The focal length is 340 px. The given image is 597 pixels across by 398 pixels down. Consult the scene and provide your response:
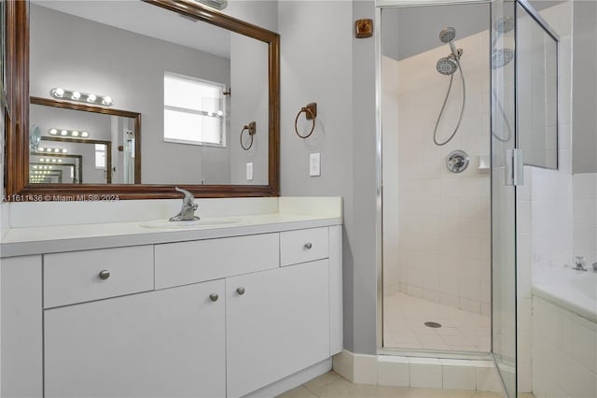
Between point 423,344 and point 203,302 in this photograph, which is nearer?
point 203,302

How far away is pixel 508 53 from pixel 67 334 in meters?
1.97

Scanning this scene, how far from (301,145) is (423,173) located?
112 centimetres

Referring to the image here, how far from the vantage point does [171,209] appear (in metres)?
1.79

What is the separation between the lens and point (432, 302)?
2578mm

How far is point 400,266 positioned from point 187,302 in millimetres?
1832

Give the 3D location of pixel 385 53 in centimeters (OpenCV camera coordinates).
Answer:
(53, -89, 205)

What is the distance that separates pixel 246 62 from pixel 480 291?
2240 mm

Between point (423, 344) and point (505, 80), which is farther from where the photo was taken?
point (423, 344)

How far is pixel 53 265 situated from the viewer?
101 cm

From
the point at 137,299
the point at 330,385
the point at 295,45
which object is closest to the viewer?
the point at 137,299

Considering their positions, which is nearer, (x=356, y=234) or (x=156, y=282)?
(x=156, y=282)

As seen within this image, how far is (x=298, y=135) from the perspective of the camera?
206 centimetres

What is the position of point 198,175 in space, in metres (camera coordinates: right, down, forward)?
(-0.57, -0.14, 1.92)

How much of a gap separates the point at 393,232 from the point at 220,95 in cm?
159

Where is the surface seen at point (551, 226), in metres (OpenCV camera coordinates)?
(1.36, 0.15, 1.80)

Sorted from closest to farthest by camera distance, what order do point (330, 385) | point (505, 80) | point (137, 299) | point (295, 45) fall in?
1. point (137, 299)
2. point (505, 80)
3. point (330, 385)
4. point (295, 45)

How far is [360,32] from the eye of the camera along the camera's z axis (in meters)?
1.74

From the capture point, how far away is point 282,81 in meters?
2.19

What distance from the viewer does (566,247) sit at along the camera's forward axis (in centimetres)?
192

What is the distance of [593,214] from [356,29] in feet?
5.48

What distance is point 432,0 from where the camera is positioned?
1.75 metres

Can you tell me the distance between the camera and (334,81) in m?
1.86
